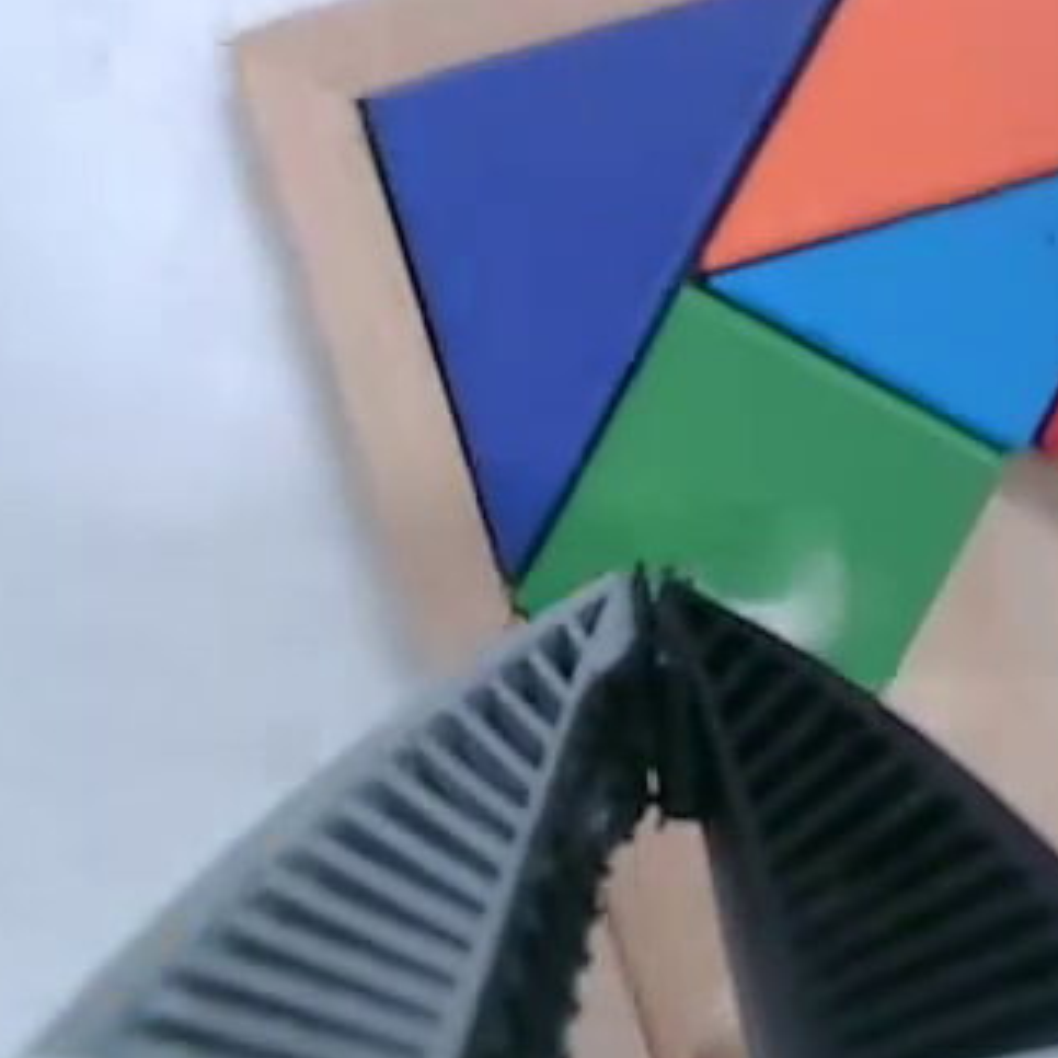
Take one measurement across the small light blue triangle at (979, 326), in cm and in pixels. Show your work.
Physical size ≈ 2.4 cm
Endpoints: (946, 209), (1015, 449)
Size in pixels = sqrt((1015 - 946)^2 + (449 - 209)^2) = 250 px
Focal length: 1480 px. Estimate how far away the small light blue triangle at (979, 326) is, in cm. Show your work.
Depth = focal length * physical size / size in pixels = 1480 * 2.4 / 250 = 14.2 cm
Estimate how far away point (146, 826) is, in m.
0.16
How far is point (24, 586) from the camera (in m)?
0.15
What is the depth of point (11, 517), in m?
0.15
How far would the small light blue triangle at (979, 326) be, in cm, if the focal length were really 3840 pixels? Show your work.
Depth = focal length * physical size / size in pixels = 3840 * 2.4 / 250 = 36.9 cm
